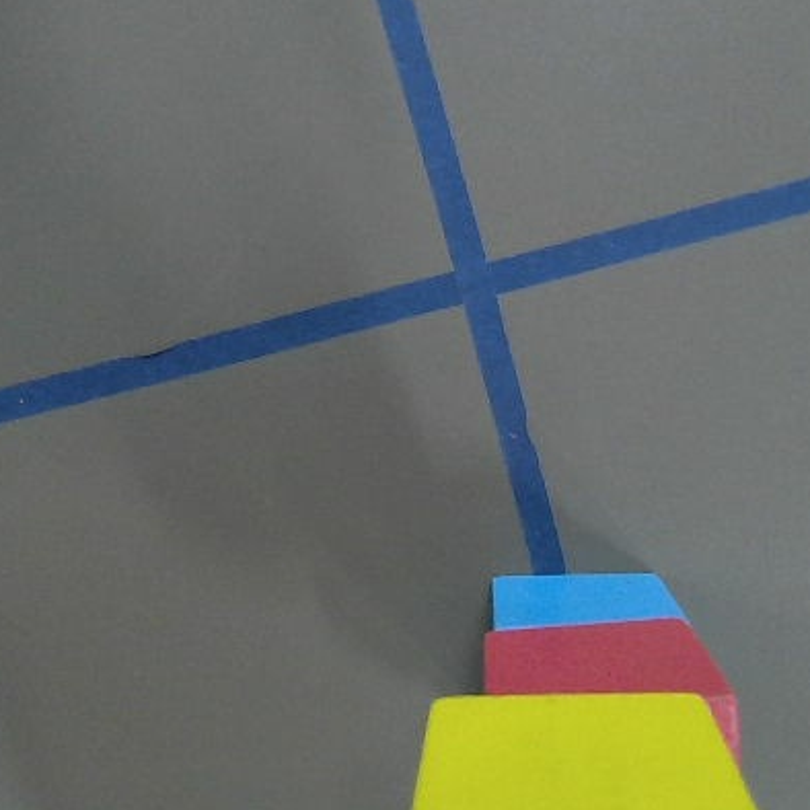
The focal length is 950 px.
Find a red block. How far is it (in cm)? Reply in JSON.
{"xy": [642, 654], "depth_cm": 21.7}
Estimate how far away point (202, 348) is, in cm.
28.1
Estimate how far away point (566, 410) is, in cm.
28.5
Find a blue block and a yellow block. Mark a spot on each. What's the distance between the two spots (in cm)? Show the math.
Blue block: pixel (527, 601), depth ≈ 26.2 cm
Yellow block: pixel (537, 786), depth ≈ 14.8 cm
Offset across the image ≈ 0.4 cm
Depth offset = 26.2 - 14.8 = 11.4 cm
Straight-line distance = √(offset across the image² + depth offset²) = √(0.4² + 11.4²) = 11.4 cm
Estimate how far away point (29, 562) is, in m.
0.286
